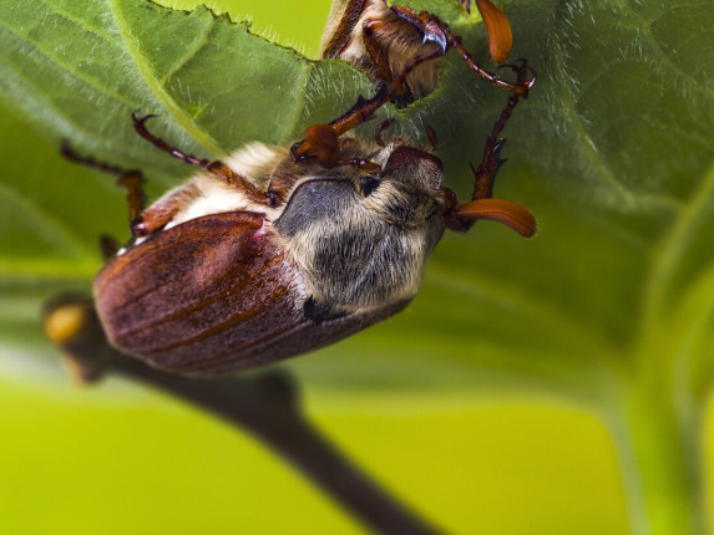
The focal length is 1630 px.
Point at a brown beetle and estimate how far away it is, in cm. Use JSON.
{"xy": [278, 250], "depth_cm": 9.2}
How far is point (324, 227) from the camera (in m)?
0.09
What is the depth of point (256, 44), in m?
0.08
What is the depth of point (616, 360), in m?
0.11
